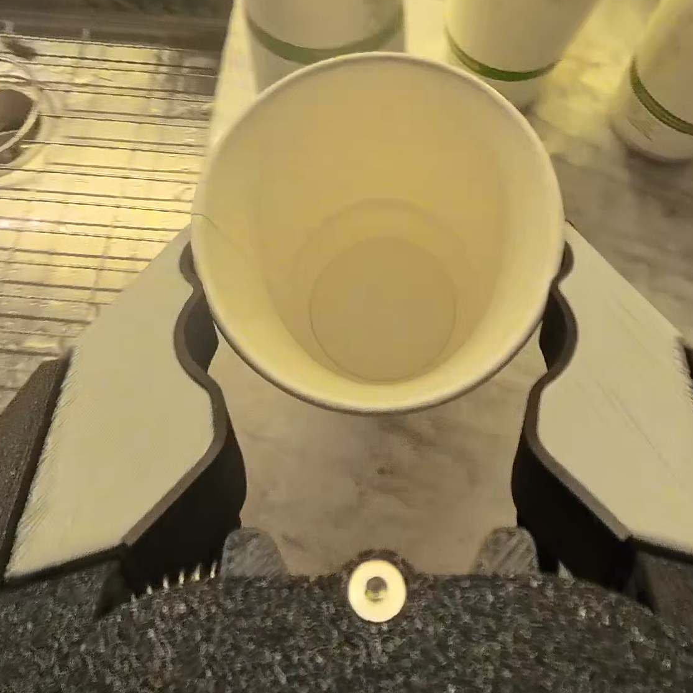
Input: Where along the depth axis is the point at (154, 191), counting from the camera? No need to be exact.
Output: 46 centimetres
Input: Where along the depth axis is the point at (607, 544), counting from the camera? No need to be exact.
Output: 6 centimetres
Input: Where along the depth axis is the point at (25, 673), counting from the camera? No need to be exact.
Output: 6 centimetres
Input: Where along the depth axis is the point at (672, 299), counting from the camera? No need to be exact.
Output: 25 centimetres
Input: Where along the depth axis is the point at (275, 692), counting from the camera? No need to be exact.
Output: 5 centimetres
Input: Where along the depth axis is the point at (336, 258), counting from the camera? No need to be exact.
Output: 17 centimetres
